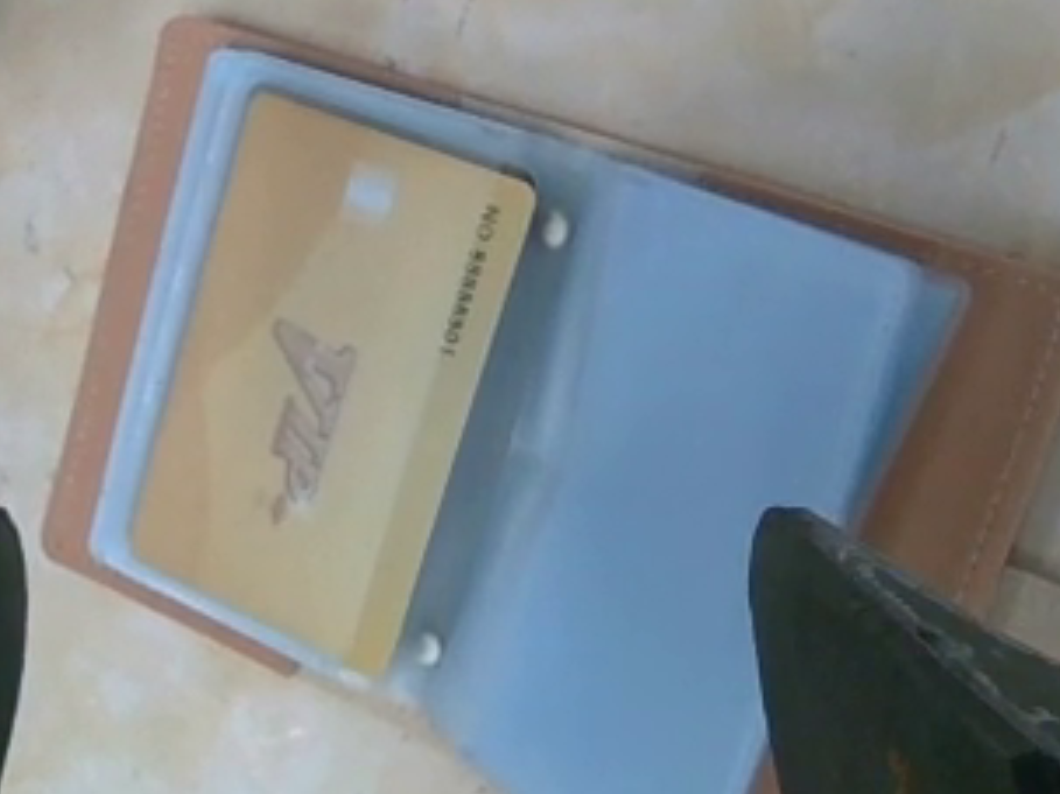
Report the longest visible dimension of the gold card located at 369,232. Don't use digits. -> eighty-five millimetres
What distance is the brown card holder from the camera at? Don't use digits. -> two hundred sixteen millimetres
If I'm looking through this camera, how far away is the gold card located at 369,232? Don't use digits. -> two hundred forty-six millimetres
